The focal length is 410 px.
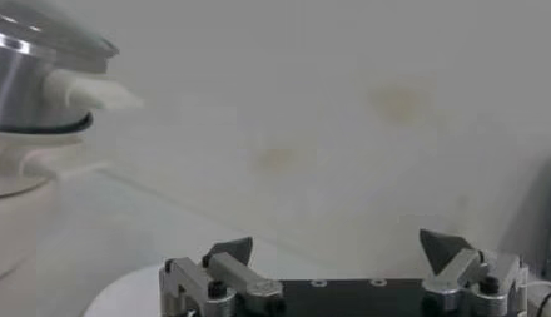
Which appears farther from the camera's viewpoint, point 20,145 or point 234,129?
point 234,129

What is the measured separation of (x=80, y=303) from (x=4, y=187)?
0.137m

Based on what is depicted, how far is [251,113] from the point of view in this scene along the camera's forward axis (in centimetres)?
71.4

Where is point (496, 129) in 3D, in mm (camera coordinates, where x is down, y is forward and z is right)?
(-54, 739, 419)

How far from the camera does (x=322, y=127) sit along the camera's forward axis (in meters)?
0.722

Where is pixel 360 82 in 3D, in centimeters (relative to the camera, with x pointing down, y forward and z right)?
(-13.4, 71.0, 14.9)

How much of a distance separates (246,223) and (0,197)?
0.455 meters

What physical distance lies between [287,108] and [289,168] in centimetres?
10.6

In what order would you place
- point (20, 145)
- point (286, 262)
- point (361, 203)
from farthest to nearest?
1. point (361, 203)
2. point (286, 262)
3. point (20, 145)

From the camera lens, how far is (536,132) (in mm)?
743

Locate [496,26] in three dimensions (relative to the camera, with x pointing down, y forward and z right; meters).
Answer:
(-0.238, 0.701, 0.401)

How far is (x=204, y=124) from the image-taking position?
0.713 metres

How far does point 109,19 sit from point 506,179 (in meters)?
0.763

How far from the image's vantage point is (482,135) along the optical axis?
2.427ft

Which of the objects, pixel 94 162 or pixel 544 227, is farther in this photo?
pixel 544 227

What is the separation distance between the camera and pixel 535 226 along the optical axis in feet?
2.561

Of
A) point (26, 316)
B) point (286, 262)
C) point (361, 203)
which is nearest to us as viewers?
point (26, 316)

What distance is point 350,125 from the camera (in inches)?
28.51

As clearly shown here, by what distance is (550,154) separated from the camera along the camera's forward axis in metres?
0.754

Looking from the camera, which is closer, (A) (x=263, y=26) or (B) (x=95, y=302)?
(B) (x=95, y=302)

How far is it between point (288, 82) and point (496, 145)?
1.357ft

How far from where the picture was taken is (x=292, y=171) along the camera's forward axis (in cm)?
73.5

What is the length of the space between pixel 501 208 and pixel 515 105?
0.202m
